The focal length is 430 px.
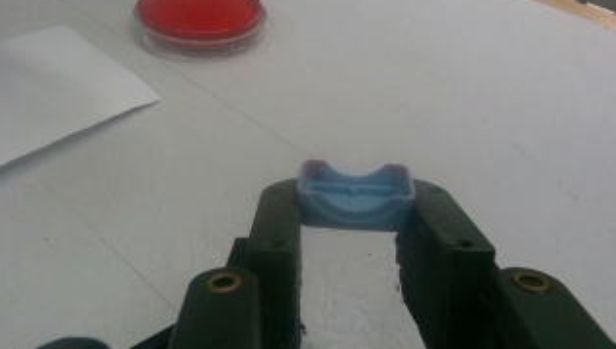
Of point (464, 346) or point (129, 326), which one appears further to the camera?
point (129, 326)

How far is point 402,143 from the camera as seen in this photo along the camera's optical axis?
215mm

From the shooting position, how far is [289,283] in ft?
0.21

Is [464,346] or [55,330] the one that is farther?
[55,330]

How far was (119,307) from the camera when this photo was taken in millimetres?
141

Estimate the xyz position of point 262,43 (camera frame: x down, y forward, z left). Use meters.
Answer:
(-0.081, 0.268, 0.028)

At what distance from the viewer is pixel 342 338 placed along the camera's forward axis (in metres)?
0.14

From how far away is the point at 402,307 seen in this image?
0.15 metres

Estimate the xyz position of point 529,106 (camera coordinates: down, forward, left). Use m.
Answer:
(-0.041, 0.252, -0.132)

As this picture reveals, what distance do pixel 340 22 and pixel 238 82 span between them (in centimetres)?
10.4

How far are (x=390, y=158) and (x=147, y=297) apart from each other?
0.12 metres

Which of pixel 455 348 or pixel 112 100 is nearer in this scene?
pixel 455 348

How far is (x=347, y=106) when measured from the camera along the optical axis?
232 millimetres

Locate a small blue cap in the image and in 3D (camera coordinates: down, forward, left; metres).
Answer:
(353, 197), at (0.005, 0.081, -0.009)

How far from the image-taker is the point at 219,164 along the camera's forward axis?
19.2cm

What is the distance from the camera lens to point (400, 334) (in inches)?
5.65

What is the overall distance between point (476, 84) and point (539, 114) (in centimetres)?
4.0

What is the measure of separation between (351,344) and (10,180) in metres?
0.15
